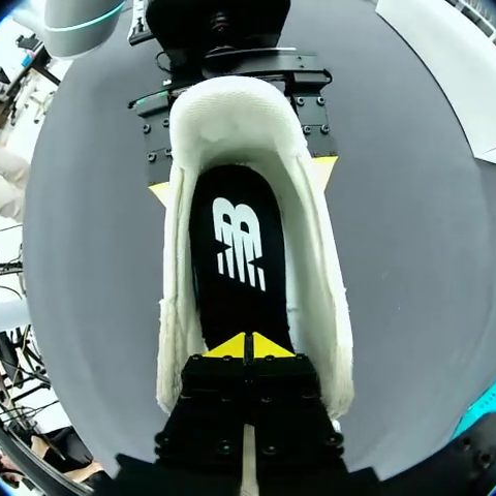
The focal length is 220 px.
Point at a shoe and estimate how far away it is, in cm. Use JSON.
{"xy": [251, 266], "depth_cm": 12.7}
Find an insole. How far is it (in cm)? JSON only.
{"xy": [236, 227], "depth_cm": 12.5}
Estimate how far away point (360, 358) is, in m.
0.16
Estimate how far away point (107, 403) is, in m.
0.18
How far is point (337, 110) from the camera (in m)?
0.17
